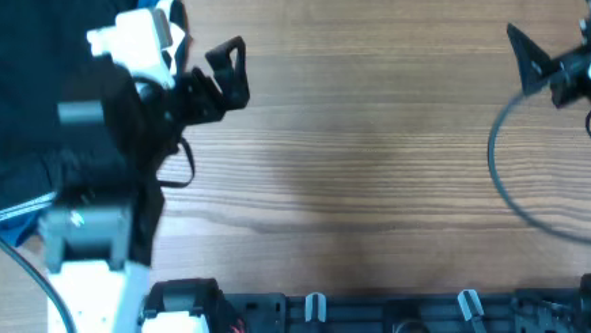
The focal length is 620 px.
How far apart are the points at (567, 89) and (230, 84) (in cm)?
34.1
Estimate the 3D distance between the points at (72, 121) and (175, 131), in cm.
12.7
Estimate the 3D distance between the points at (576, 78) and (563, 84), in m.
0.015
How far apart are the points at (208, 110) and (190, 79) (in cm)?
4.2
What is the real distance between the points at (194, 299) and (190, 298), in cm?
0.6
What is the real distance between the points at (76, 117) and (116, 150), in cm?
4.3
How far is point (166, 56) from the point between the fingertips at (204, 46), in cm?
4.9
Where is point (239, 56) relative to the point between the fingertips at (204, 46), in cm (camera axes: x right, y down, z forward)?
4.7, 1.2, -3.0
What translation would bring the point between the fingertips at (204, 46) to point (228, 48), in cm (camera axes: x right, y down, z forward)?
4.3, 0.6, -6.2
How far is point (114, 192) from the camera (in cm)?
54.2
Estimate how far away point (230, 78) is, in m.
0.627
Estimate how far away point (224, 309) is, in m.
0.721
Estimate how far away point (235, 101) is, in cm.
64.7
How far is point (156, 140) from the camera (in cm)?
57.9
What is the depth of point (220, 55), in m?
0.619
